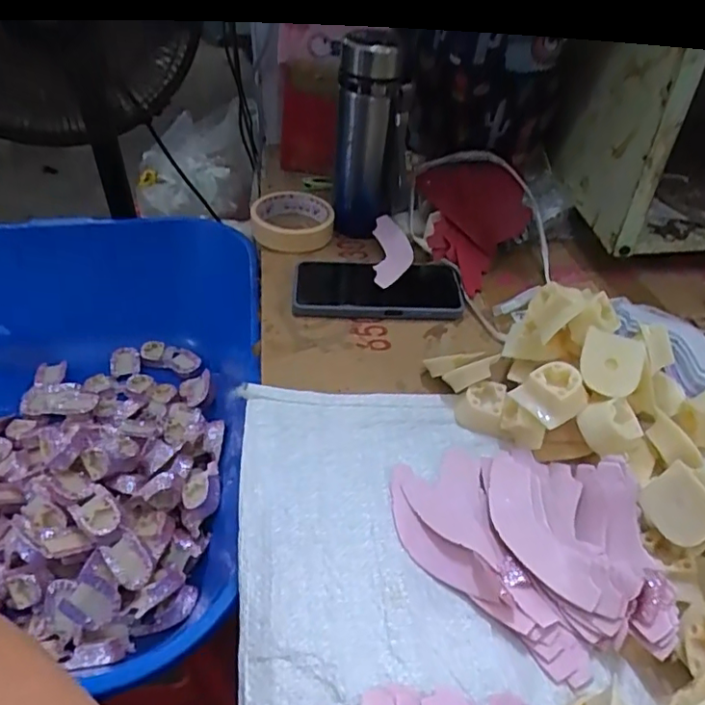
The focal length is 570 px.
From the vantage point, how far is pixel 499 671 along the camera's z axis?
319 mm

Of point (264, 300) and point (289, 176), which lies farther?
point (289, 176)

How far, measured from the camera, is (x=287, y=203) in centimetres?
67.0

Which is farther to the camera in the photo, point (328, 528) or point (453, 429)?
point (453, 429)

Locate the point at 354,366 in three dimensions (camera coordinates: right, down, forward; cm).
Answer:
(0.2, 1.2, 50.5)

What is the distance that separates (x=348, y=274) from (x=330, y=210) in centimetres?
9.1

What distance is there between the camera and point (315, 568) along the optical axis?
1.174 feet

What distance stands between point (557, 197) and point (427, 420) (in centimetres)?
33.1

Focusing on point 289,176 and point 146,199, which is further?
point 146,199

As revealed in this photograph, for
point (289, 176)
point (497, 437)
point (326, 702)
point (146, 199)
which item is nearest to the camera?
point (326, 702)

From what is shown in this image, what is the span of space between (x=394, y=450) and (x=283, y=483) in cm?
8.7

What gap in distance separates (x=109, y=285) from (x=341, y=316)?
469 millimetres

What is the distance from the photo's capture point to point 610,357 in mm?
408

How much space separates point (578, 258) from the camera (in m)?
0.631

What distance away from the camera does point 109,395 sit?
2.461 ft

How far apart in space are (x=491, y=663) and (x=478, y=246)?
15.95 inches

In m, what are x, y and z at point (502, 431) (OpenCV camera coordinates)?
(0.114, 0.061, 0.435)

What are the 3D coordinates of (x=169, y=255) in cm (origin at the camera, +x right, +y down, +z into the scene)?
(-25.8, -13.7, 80.5)

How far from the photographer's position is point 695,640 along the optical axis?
29.5 cm

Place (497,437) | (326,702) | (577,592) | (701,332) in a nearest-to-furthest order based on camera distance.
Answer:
1. (326,702)
2. (577,592)
3. (497,437)
4. (701,332)

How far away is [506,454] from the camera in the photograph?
41.8cm

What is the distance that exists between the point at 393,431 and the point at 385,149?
305mm

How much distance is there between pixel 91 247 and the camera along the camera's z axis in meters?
0.804
